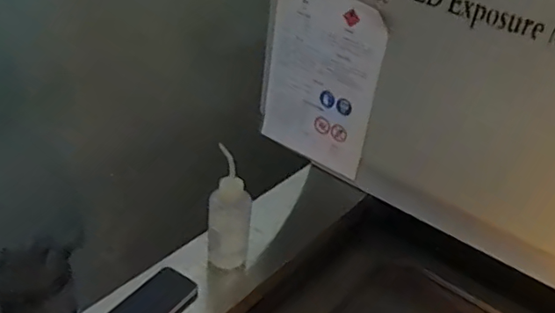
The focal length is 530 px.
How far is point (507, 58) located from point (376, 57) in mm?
181

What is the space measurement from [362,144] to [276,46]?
0.696 feet

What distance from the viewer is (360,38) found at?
768mm

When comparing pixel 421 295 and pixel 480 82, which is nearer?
pixel 480 82

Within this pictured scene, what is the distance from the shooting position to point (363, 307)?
3.292ft

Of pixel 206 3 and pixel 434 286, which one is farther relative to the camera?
pixel 434 286

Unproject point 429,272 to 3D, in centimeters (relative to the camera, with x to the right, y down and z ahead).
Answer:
(29.4, 22.5, 101.7)

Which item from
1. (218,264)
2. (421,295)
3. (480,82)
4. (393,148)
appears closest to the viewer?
(480,82)

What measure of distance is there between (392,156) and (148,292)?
42.9 cm

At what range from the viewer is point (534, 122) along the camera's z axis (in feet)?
2.200

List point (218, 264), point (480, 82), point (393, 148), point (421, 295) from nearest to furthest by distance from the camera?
point (480, 82)
point (393, 148)
point (218, 264)
point (421, 295)

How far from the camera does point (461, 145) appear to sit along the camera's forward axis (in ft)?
2.406

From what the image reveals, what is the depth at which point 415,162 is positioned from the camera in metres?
0.774

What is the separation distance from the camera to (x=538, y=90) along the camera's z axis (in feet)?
2.129

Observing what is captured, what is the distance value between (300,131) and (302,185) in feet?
1.026

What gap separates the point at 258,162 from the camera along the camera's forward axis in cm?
126.2

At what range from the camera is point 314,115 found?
0.864 metres

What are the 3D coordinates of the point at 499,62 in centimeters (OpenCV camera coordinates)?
(27.8, -11.7, 66.1)

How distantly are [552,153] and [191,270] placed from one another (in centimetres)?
58.0

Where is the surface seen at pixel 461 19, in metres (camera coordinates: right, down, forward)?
(0.232, -0.172, 0.665)

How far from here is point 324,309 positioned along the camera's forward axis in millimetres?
990

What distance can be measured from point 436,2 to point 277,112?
334 mm

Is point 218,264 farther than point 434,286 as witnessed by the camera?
No
